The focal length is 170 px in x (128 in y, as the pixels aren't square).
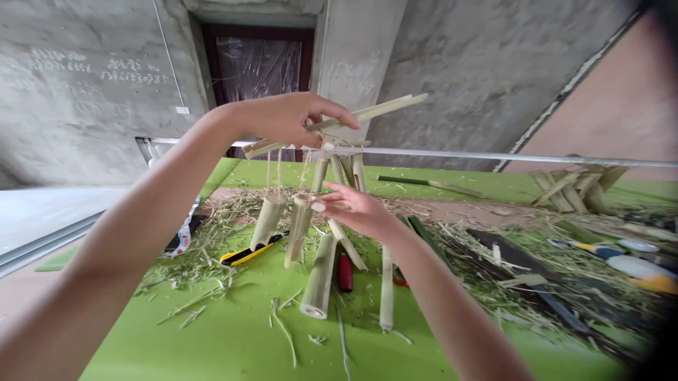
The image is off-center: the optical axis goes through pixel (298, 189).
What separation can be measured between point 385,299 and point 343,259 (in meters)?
0.111

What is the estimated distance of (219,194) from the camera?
71.7 centimetres

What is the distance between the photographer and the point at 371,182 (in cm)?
97.5

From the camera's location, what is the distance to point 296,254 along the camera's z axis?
1.191 feet

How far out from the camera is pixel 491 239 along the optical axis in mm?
506

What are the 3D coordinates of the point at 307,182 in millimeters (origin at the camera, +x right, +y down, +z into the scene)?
(45, -46, 831)

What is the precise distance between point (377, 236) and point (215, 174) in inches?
38.88

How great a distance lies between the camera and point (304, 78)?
5.513 feet

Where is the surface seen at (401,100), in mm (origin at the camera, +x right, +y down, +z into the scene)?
(138, -159, 226)

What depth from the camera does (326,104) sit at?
16.8cm

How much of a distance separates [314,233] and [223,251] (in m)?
0.243

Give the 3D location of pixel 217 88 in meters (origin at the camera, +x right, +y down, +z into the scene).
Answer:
(-0.813, -1.361, 1.697)

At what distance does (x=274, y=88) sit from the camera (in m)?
1.722

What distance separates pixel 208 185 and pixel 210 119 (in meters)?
0.755

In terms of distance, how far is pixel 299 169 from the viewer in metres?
1.069

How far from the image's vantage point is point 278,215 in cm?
28.2

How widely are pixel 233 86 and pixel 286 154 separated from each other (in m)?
1.042
